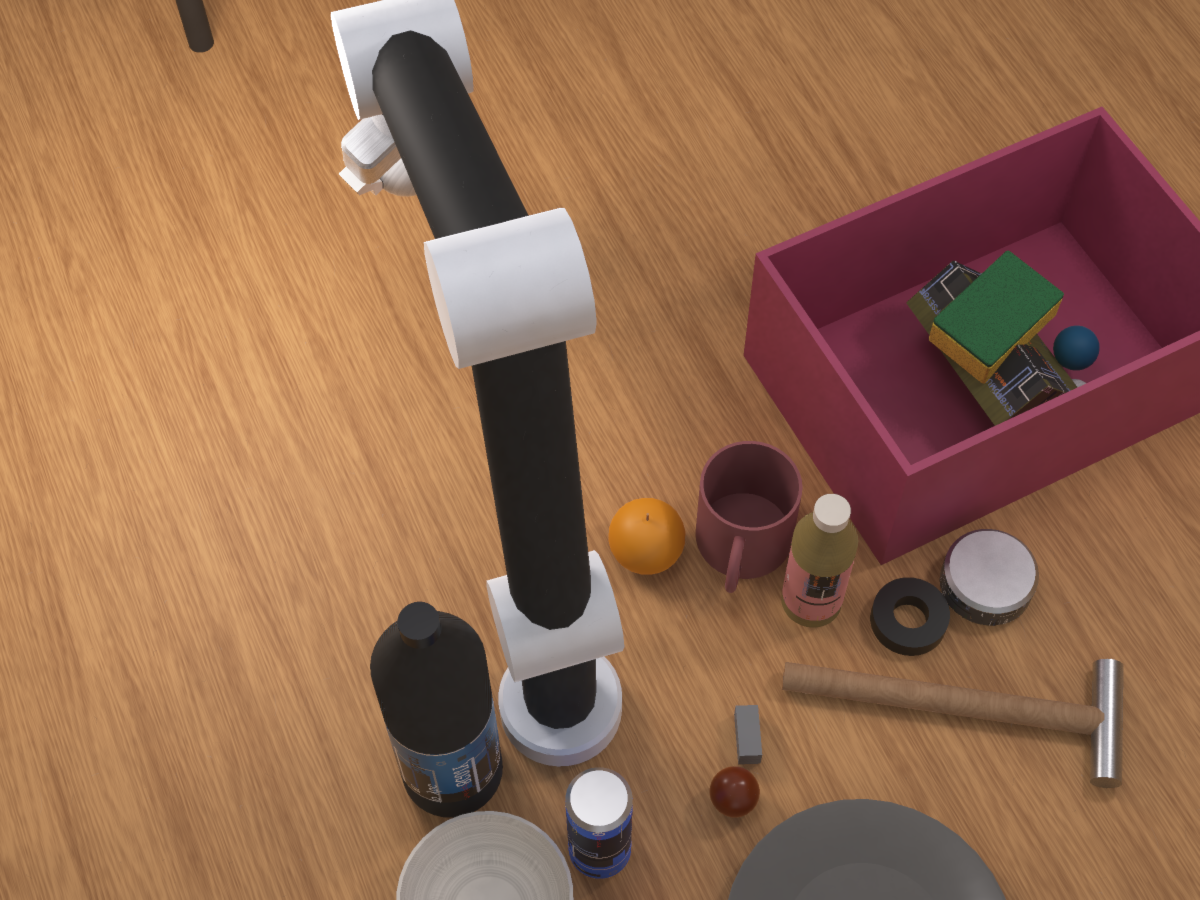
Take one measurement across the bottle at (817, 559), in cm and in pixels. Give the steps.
Actual span ≈ 5.3 cm
Edge pixels: (790, 552), (851, 568)
Span in the image = √((851 - 790)² + (568 - 552)²) = 63 px
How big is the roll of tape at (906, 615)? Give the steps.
Actual span ≈ 6.9 cm
Edge pixels: (873, 602), (945, 631)
Span in the image = √((945 - 873)² + (631 - 602)²) = 78 px
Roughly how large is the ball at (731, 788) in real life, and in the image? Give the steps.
Actual span ≈ 4.1 cm
Edge pixels: (717, 774), (752, 809)
Span in the image = √((752 - 717)² + (809 - 774)²) = 49 px
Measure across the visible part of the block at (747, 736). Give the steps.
Actual span ≈ 5.1 cm
Edge pixels: (745, 705), (750, 763)
Span in the image = √((750 - 745)² + (763 - 705)²) = 58 px
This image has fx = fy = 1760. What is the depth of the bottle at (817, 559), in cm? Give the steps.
Depth = focal length · actual span / span in the image = 1760 · 5.3 / 63 = 148.1 cm
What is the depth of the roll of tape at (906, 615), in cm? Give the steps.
Depth = focal length · actual span / span in the image = 1760 · 6.9 / 78 = 155.7 cm
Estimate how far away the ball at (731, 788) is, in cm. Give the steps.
Depth = focal length · actual span / span in the image = 1760 · 4.1 / 49 = 147.3 cm
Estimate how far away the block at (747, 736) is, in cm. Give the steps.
Depth = focal length · actual span / span in the image = 1760 · 5.1 / 58 = 154.8 cm
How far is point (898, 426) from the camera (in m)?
1.697
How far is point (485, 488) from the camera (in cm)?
166.9
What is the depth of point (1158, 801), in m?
1.512
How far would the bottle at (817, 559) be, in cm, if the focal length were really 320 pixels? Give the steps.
Depth = focal length · actual span / span in the image = 320 · 5.3 / 63 = 26.9 cm
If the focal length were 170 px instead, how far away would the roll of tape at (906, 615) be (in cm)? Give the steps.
Depth = focal length · actual span / span in the image = 170 · 6.9 / 78 = 15.0 cm
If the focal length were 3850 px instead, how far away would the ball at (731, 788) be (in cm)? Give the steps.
Depth = focal length · actual span / span in the image = 3850 · 4.1 / 49 = 322.1 cm
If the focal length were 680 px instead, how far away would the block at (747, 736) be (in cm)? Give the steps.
Depth = focal length · actual span / span in the image = 680 · 5.1 / 58 = 59.8 cm
